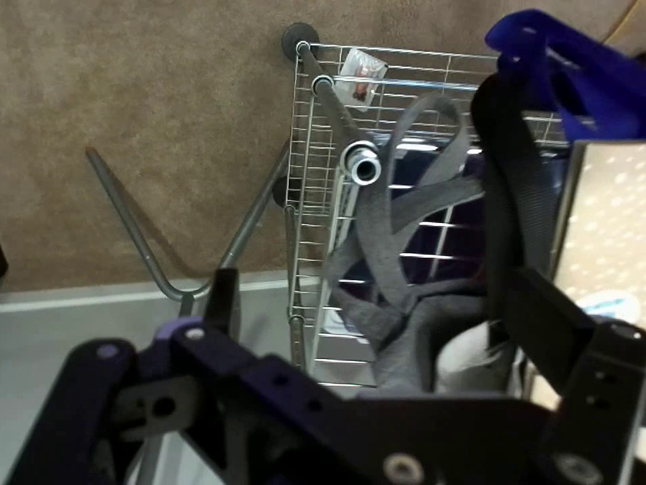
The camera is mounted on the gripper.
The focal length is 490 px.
Work out how far the point at [237, 50] is from the black strap at pixel [513, 176]. Answer in m.
Answer: 1.042 meters
Work out how far the white rolled bag at pixel [470, 360] is from the point at [514, 176]. Answer in m.
Answer: roughly 0.150 meters
In this picture, how far from the camera is the black strap at pixel [513, 176]? Answer in m.
Answer: Roughly 0.371 meters.
